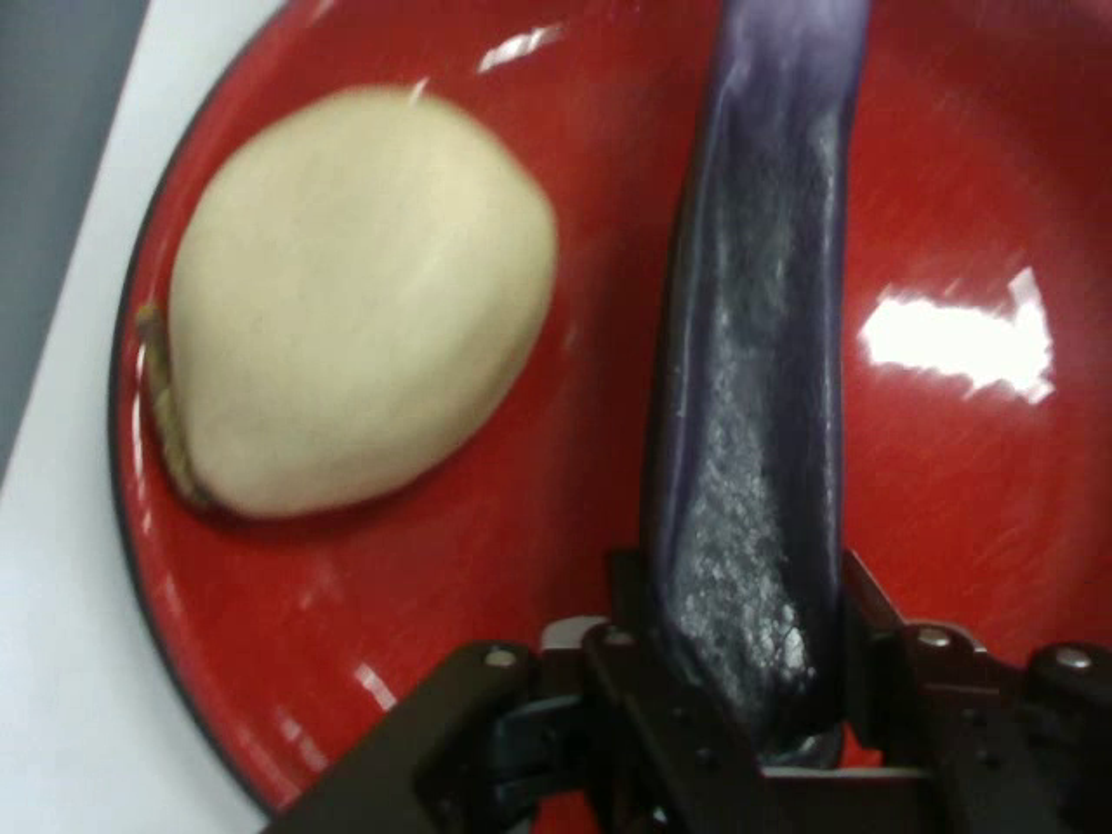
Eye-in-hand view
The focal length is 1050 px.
If you sort the dark purple eggplant and the pale yellow potato by negative x ascending, which is at index 0, the dark purple eggplant or the pale yellow potato? the dark purple eggplant
Turn the image upside down: which of the dark purple eggplant or the pale yellow potato would now appear lower? the pale yellow potato
If you stood behind the lens, would the pale yellow potato be on your right compared to the dark purple eggplant? no
Which side of the image centre has room free of the red plate located at [296, 626], right or left? right
